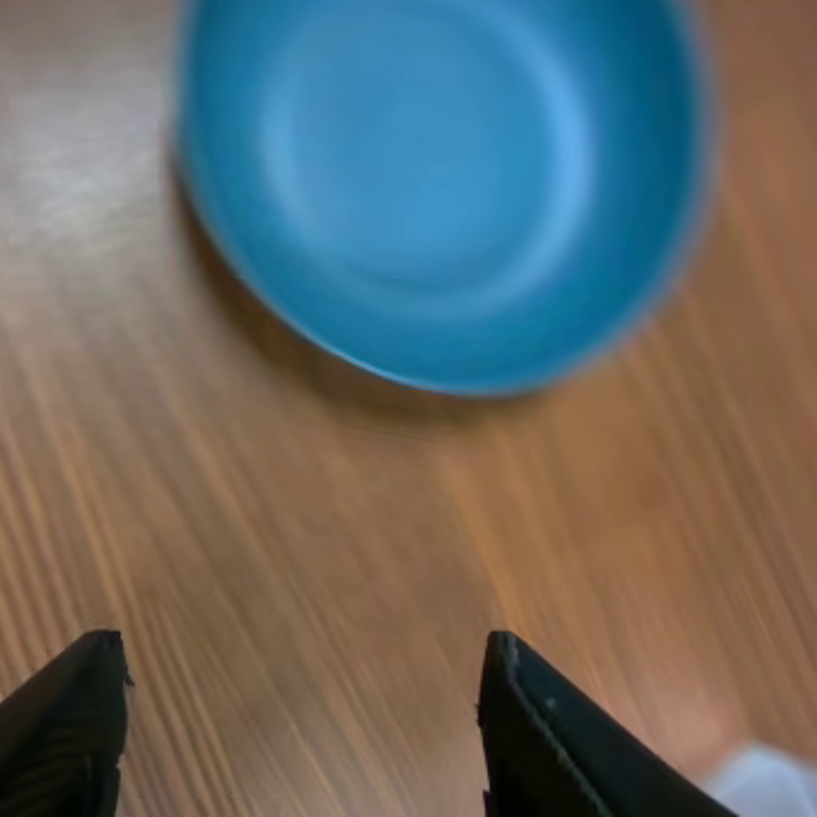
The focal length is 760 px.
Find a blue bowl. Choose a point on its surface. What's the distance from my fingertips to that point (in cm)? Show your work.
Where the fingertips would meet: at (301, 667), depth ≈ 9.5 cm
Blue bowl: at (442, 131), depth ≈ 30.8 cm
Ahead = object depth - fingertip depth = 30.8 - 9.5 = 21.3 cm
Right of the fingertips ≈ 5.5 cm
Down from the fingertips ≈ -14.4 cm
Straight-line distance = sqrt(ahead^2 + right^2 + down^2) = sqrt(21.3^2 + 5.5^2 + (-14.4)^2) = 26.3 cm
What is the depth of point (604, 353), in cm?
32.8
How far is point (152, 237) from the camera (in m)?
0.280
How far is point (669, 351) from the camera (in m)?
0.336
